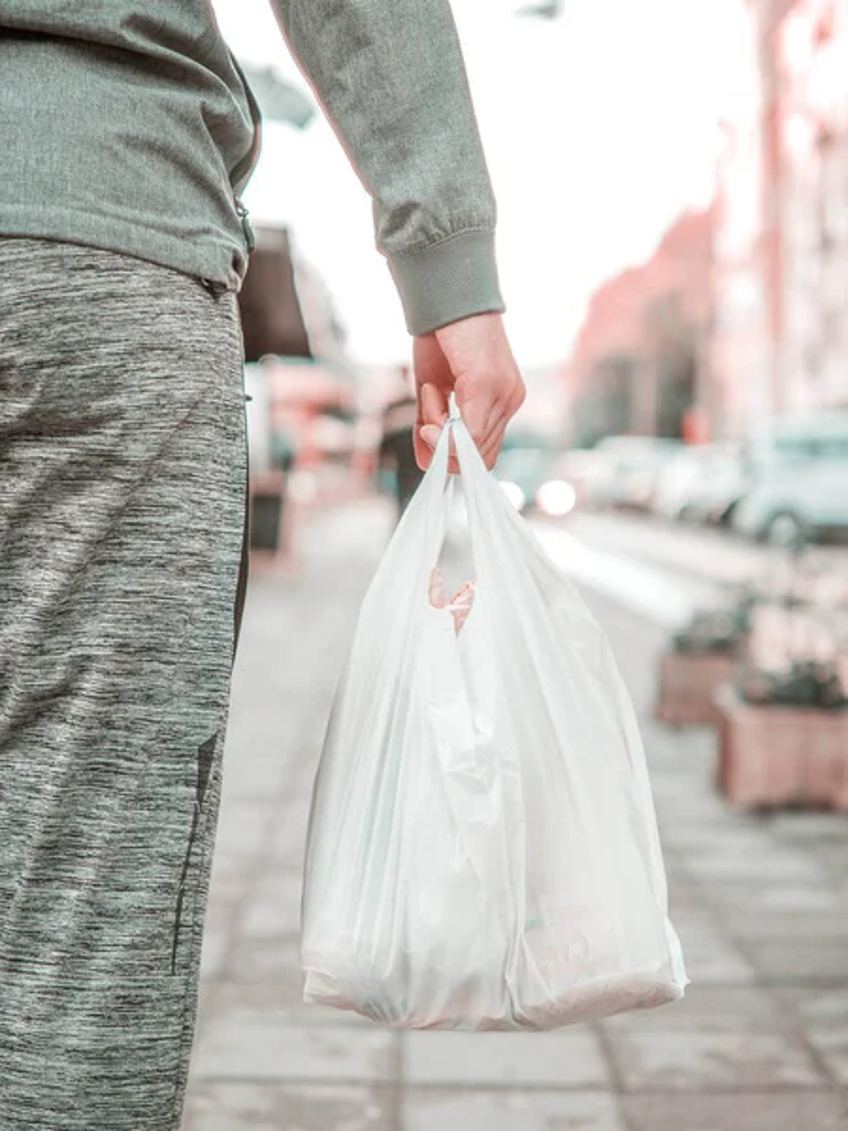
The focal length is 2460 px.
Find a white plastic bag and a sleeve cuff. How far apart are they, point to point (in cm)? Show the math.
White plastic bag: at (483, 800), depth ~ 201.6 cm
Sleeve cuff: at (447, 281), depth ~ 196.3 cm
Offset in the image plane ~ 42.0 cm
Depth offset = 201.6 - 196.3 = 5.3 cm
Distance = sqrt(offset in the image plane**2 + depth offset**2) = sqrt(42.0**2 + 5.3**2) = 42.3 cm
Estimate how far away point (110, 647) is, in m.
1.83
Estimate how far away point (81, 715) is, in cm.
183.3
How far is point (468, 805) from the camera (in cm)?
201.3
